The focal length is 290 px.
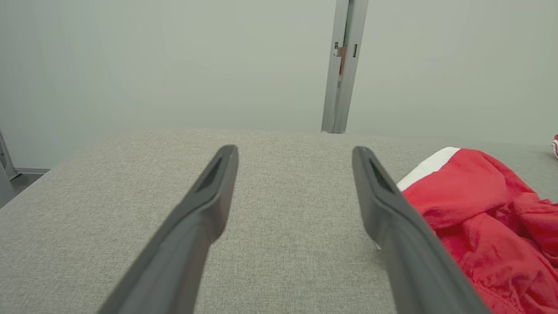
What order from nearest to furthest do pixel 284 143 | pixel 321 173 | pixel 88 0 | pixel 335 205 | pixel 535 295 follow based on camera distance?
pixel 535 295
pixel 335 205
pixel 321 173
pixel 284 143
pixel 88 0

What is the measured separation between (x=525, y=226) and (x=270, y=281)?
25.3cm

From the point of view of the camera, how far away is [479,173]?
0.340 meters

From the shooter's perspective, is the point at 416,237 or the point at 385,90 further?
the point at 385,90

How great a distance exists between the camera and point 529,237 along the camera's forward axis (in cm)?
26.9

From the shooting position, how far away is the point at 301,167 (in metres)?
0.418

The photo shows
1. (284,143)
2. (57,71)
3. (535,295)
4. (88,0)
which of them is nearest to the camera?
(535,295)

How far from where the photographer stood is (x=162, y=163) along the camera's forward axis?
0.424 meters

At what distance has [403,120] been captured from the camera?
875mm

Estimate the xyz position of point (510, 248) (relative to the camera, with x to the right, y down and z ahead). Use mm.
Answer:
(191, 76, 231)

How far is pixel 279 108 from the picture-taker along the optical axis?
85.4 cm

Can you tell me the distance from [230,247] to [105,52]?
74.2 cm

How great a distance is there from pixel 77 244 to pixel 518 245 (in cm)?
40.4

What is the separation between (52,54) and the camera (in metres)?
0.766

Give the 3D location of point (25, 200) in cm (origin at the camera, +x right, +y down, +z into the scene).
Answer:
(-32.2, 5.5, 36.2)

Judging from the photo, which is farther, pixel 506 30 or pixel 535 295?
pixel 506 30

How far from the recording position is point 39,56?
0.769 metres

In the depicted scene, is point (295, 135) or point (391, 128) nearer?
point (295, 135)

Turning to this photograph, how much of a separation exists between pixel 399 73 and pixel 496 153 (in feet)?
1.252

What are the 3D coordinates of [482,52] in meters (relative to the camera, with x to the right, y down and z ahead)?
(0.582, -0.297, 0.775)

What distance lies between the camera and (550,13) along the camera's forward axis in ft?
2.363

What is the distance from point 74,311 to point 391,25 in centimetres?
84.0

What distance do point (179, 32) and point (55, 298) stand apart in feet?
2.230
